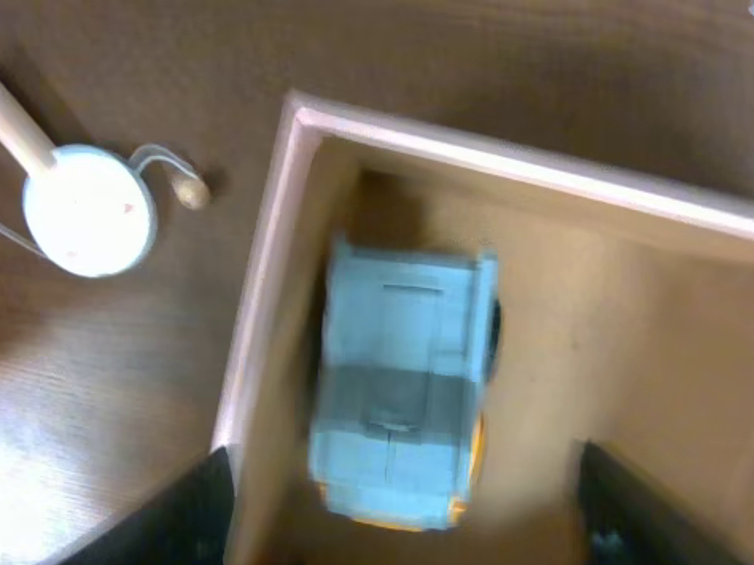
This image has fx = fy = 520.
distance left right from fingers to the container at 676,287? Answer in m.
=> right by 0.11
What advance is still needed to bring the fingertips level with the container at 676,287? Answer in m. Leave out the unit.
=> 0.11
